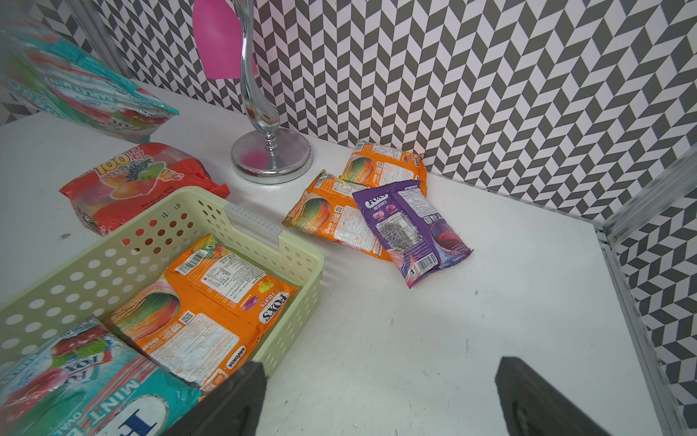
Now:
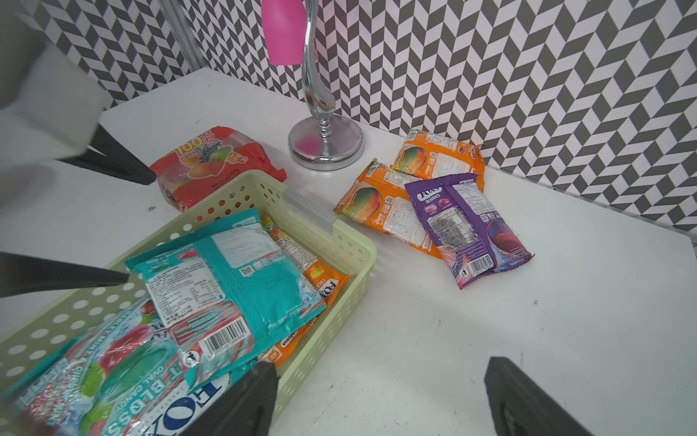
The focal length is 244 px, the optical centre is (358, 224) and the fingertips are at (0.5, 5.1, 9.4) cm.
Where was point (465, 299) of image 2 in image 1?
[414, 297]
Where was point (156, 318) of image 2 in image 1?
[71, 359]
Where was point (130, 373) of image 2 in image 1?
[37, 426]
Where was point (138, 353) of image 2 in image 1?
[47, 402]
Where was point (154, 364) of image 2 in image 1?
[69, 411]
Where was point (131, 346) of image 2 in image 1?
[38, 394]
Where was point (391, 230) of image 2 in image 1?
[342, 238]
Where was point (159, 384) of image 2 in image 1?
[76, 432]
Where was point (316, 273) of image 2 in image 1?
[265, 288]
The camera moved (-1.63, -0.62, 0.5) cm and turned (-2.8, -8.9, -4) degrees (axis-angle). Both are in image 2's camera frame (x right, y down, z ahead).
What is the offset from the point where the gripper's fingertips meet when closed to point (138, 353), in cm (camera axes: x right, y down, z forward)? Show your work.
Same point in image 1: (47, 402)
Lens distortion: small, but non-square pixels can throw off triangulation
Estimated depth ≈ 22.1 cm
Right of the camera ≈ -20.0 cm
Down from the camera ≈ 10.9 cm
Offset = (right, down, depth) - fingertips = (-20.0, 10.9, 22.1) - (0.5, 5.1, 9.4) = (-20.5, 5.8, 12.7) cm
Between the fingers? no
